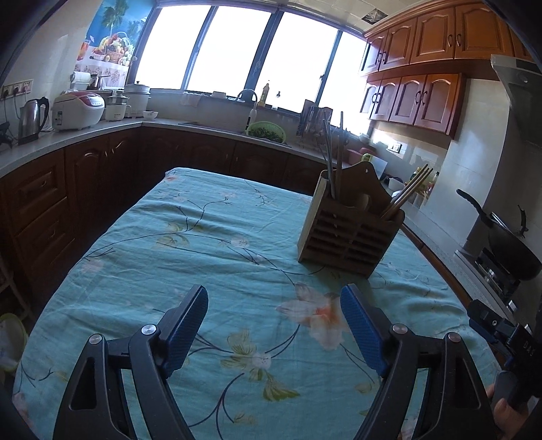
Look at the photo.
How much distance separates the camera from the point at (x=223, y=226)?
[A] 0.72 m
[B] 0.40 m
[B]
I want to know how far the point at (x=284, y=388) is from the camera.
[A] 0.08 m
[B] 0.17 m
[B]
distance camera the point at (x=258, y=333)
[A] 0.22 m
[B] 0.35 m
[A]
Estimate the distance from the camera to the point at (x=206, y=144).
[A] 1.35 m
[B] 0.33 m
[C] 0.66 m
[A]
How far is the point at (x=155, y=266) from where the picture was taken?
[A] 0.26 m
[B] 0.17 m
[A]
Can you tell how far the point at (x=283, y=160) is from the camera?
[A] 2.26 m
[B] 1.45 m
[B]
